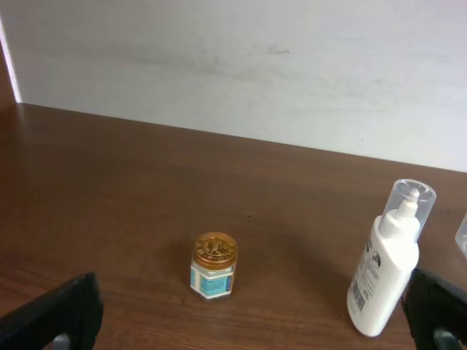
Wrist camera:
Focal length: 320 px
With zero at the image's left edge, would a horizontal ruler reading at the small gold-lidded jar at (215, 249) exceed one at the bottle at (388, 262)? No
Which side of the bottle at (388, 262) needs a block so the small gold-lidded jar at (215, 249) can't slide sideways into it, right or left, from the camera's view? Left
